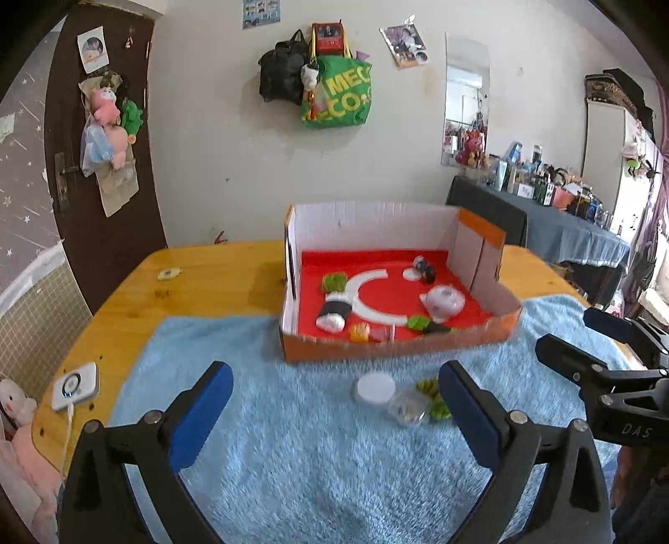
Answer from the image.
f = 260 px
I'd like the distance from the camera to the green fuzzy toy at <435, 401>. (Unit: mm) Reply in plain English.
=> The depth is 196 mm.
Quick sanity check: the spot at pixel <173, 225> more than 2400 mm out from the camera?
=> no
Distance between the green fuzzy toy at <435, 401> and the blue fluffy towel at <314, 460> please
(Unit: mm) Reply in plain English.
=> 113 mm
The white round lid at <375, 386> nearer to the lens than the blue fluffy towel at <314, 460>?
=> no
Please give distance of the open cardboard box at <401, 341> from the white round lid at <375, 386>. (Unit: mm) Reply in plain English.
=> Around 47 mm, point to point.
